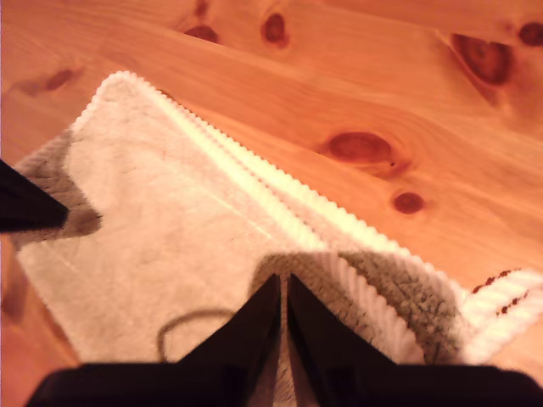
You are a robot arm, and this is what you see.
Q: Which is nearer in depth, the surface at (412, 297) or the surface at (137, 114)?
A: Should be the surface at (412, 297).
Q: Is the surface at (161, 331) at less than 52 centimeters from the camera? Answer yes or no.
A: Yes
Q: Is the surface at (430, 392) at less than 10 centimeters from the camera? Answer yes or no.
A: Yes
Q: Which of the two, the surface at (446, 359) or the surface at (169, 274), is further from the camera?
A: I think the surface at (169, 274).
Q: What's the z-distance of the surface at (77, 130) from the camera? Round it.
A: It's roughly 29 centimeters from the lens.
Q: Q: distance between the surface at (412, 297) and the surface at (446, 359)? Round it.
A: roughly 3 centimeters
